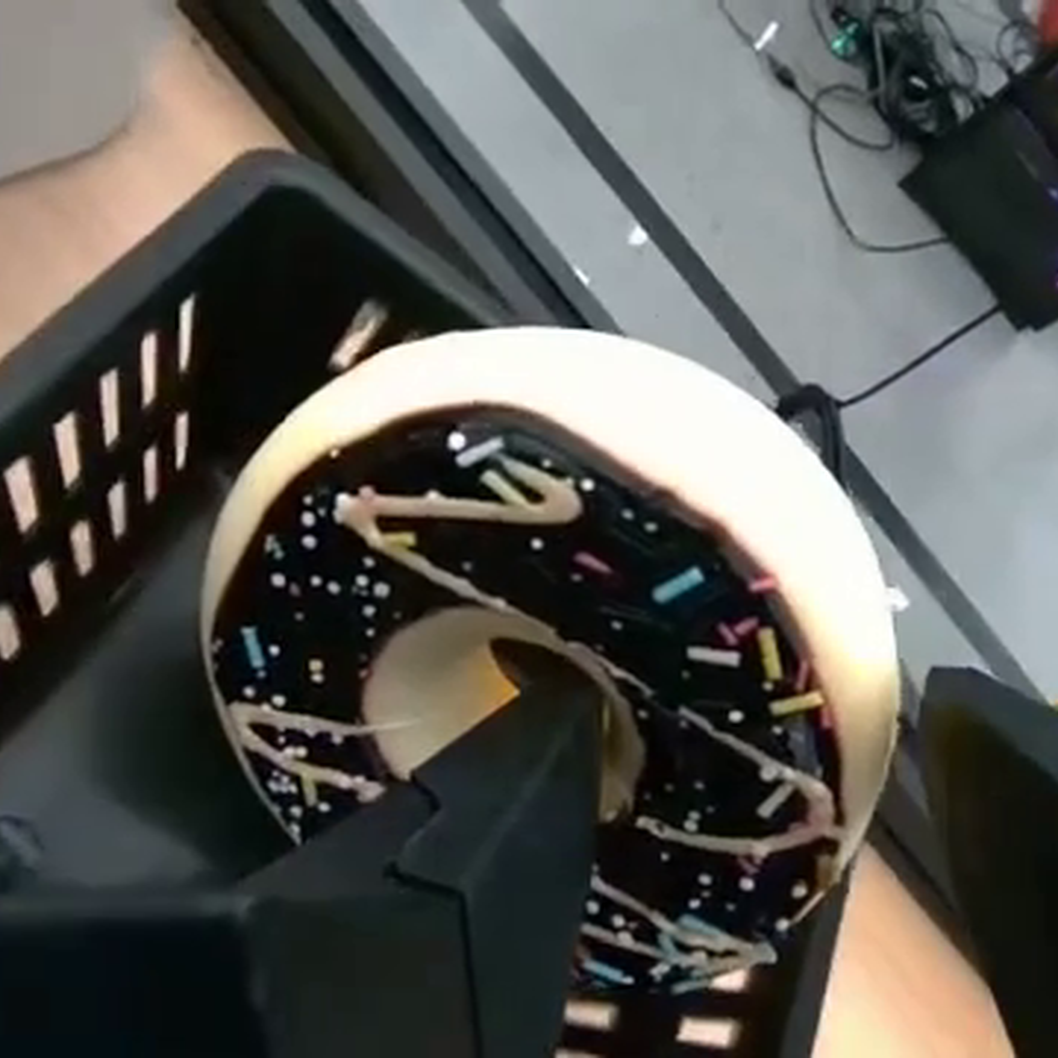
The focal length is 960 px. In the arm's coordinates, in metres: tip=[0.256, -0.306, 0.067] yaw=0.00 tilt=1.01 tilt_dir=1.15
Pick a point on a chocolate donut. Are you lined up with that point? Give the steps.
Chocolate donut: at (703, 671)
Going straight down, the gripper lands at: (757, 697)
Gap right in the image ≈ -0.014 m
Gap up in the image ≈ -0.003 m
Image right, in the arm's axes = (cos(yaw), sin(yaw)) = (cos(0.00), sin(0.00)) = (1.000, 0.000)
Image up, in the arm's axes = (-sin(yaw), cos(yaw)) = (0.000, 1.000)
Move = gap right · image right + gap up · image up = -0.014 · (1.000, 0.000) + (-0.003) · (0.000, 1.000) = (-0.014, -0.003) m
New position = tip + move = (0.256, -0.306) + (-0.014, -0.003) = (0.242, -0.309) m
Distance to move = √((-0.014)² + (-0.003)²) = 0.014 m
Lined up (within 0.02 m)? 0.014 < 0.02, so yes
